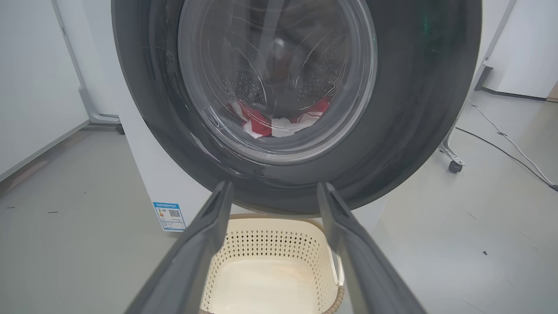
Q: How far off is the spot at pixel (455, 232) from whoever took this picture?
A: ~68.1 cm
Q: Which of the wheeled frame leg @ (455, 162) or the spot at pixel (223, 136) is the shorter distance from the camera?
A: The spot at pixel (223, 136)
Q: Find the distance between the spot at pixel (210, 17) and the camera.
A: ~32.9 cm
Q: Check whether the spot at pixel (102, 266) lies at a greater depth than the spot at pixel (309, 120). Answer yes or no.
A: Yes
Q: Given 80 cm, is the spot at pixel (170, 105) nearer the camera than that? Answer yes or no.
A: Yes
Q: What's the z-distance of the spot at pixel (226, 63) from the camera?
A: ~39.2 cm
